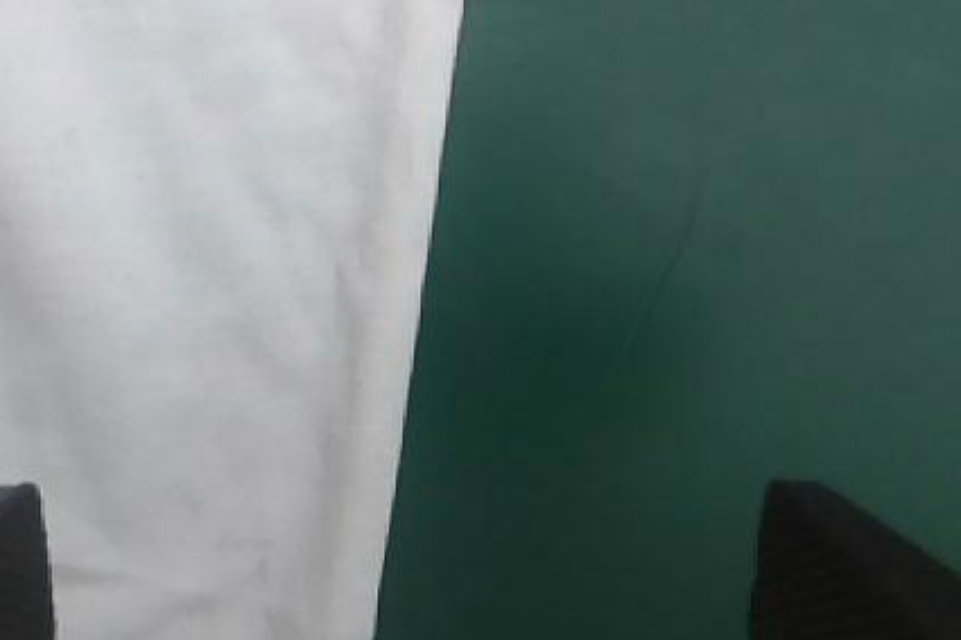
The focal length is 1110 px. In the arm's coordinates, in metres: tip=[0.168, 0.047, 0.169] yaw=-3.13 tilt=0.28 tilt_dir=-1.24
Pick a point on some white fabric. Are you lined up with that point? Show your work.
White fabric: at (55, 73)
Spot straight below the gripper: (433, 385)
Offset right in the picture ≈ -0.071 m
Offset up in the picture ≈ 0.059 m
Picture right, in the arm's axes = (cos(yaw), sin(yaw)) = (cos(-3.13), sin(-3.13)) = (-1.000, -0.012)
Picture up, in the arm's axes = (-sin(yaw), cos(yaw)) = (0.012, -1.000)
Move = offset right · picture right + offset up · picture up = -0.071 · (-1.000, -0.012) + 0.059 · (0.012, -1.000) = (0.072, -0.058) m
Goal = tip + move = (0.168, 0.047) + (0.072, -0.058) = (0.240, -0.011) m
Distance to move = √(0.072² + (-0.058)²) = 0.092 m
Lined up (within 0.02 m)? 0.092 ≥ 0.02, so no
